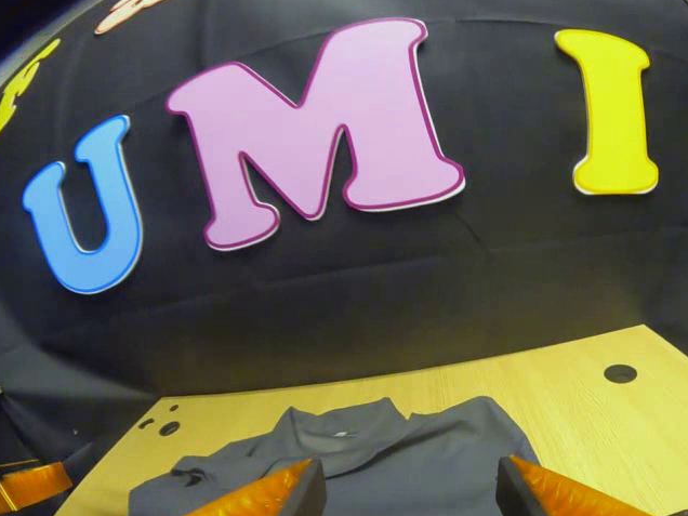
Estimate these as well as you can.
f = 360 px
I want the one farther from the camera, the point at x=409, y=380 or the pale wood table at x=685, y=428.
the point at x=409, y=380
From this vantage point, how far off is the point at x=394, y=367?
approximately 548 mm
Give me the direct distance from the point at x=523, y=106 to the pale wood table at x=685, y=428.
approximately 488 mm
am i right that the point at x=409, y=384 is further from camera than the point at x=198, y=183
yes
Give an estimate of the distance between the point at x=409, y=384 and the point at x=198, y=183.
approximately 471 mm
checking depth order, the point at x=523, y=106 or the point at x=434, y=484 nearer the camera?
the point at x=434, y=484
